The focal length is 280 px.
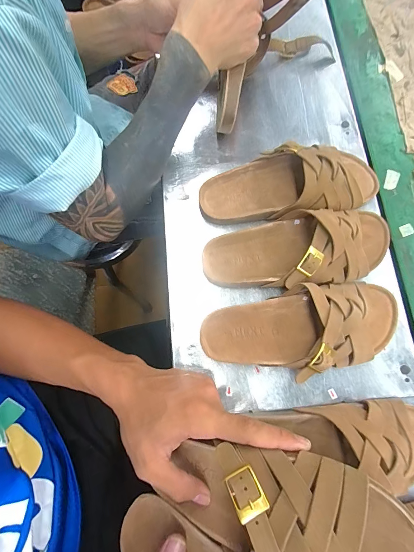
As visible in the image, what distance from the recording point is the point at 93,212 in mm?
343

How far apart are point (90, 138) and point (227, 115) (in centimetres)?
17.6

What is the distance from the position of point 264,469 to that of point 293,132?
1.406ft

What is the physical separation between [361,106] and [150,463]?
0.552 metres

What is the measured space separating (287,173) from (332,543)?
0.376 m

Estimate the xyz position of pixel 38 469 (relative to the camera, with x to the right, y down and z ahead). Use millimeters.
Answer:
(-192, 221, 316)

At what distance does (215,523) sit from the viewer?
0.245 m

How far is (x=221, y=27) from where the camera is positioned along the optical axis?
0.984 feet

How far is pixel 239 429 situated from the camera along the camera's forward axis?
235mm

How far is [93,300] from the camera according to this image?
1.105 metres

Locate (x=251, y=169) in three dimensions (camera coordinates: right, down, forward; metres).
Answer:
(0.061, -0.146, 0.380)

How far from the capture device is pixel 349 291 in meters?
0.324

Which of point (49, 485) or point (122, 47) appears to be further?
point (122, 47)

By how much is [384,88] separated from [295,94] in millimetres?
146

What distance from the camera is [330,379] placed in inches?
13.23

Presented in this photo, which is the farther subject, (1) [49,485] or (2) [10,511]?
(1) [49,485]

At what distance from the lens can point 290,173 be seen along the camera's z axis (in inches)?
15.07

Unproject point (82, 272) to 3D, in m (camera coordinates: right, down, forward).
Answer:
(-0.512, -0.013, 1.138)

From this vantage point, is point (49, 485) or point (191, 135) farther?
point (191, 135)

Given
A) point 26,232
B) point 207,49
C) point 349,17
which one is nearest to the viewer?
point 207,49

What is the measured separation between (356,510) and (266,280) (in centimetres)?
21.5

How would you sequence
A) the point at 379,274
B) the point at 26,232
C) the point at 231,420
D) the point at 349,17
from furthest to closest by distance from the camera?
the point at 349,17, the point at 26,232, the point at 379,274, the point at 231,420

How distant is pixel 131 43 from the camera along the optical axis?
41.8 cm
